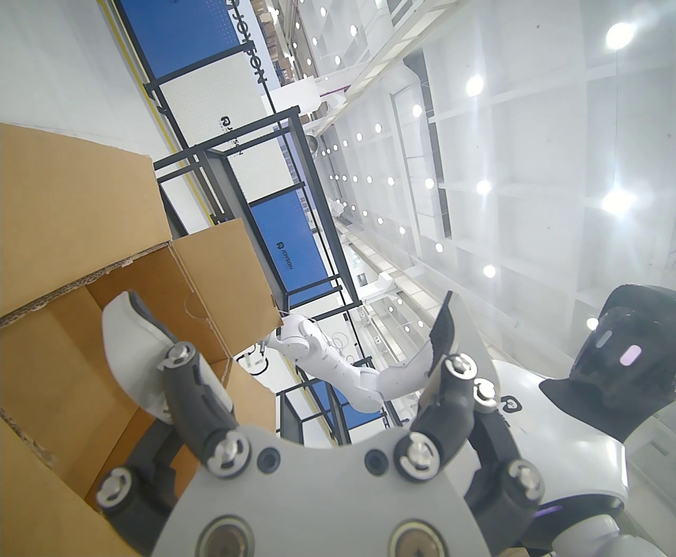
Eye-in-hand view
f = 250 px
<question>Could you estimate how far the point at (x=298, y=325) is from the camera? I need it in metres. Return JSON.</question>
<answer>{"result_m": 0.659}</answer>
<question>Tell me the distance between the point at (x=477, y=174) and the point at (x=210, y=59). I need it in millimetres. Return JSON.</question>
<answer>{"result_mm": 4572}</answer>
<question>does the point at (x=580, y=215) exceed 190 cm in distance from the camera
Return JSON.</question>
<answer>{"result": true}</answer>
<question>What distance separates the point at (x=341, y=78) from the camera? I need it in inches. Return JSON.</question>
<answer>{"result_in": 217.7}</answer>
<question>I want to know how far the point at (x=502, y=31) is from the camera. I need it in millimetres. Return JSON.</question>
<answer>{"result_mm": 3228}</answer>
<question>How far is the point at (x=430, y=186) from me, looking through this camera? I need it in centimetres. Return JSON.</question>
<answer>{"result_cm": 558.4}</answer>
